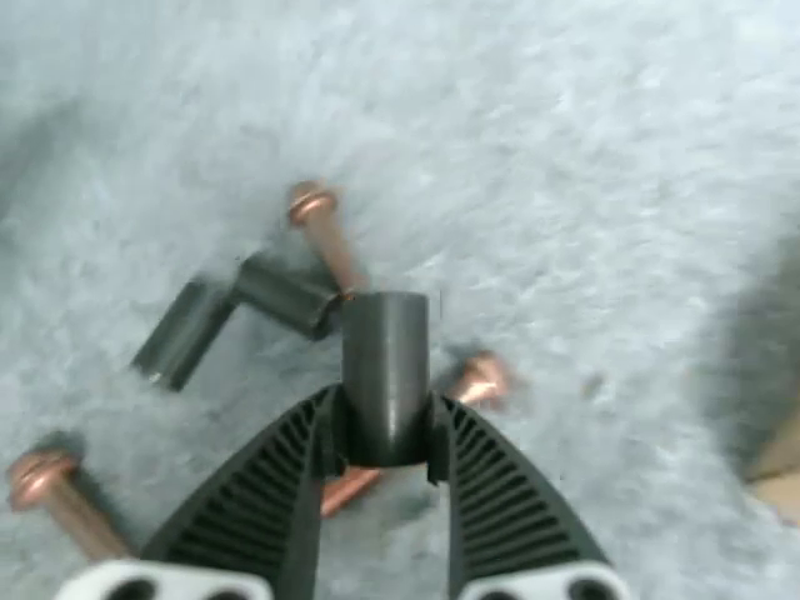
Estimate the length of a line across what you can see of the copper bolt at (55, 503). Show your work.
Physical span ≈ 3.5 cm
Edge pixels: (26, 455), (87, 557)
Apparent span = √((87 − 26)² + (557 − 455)²) = 119 px
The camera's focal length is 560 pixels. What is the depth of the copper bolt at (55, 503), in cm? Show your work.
Distance from the camera = focal length × physical span / apparent span = 560 × 3.5 / 119 = 16.5 cm
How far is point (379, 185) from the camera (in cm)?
22.0
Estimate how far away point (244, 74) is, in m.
0.247
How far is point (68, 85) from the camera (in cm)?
24.7
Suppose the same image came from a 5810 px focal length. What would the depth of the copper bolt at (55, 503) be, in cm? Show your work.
Distance from the camera = focal length × physical span / apparent span = 5810 × 3.5 / 119 = 170.9 cm
